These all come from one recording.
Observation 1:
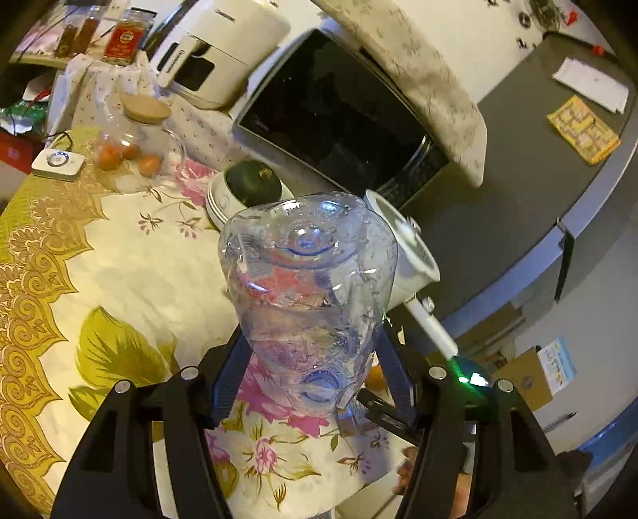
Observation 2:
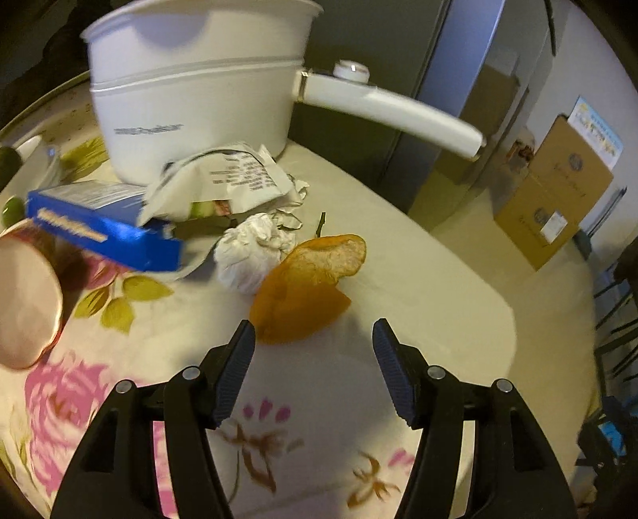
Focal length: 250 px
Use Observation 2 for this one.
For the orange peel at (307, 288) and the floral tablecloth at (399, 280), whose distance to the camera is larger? Between the orange peel at (307, 288) and the floral tablecloth at (399, 280), the one lying at greater depth is the floral tablecloth.
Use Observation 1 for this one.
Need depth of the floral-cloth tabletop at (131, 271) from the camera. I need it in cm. In camera coordinates, the floral-cloth tabletop at (131, 271) has a depth of 23.4cm.
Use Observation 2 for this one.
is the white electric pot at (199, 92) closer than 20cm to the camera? Yes.
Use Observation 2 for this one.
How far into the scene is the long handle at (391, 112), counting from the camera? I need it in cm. In camera coordinates, the long handle at (391, 112) has a depth of 19.1cm.
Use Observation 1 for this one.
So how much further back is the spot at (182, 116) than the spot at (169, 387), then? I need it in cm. The depth gap between the spot at (169, 387) and the farther spot at (182, 116) is 31.5cm.
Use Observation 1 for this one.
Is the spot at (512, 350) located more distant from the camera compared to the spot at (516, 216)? Yes.
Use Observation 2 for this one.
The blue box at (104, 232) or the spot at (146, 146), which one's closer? Checking the spot at (146, 146) against the blue box at (104, 232), the one with less depth is the blue box at (104, 232).
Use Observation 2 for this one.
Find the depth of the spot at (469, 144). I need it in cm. The spot at (469, 144) has a depth from the camera of 20.0cm.
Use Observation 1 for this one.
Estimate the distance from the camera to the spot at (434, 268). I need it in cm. The spot at (434, 268) sits 46.4cm from the camera.
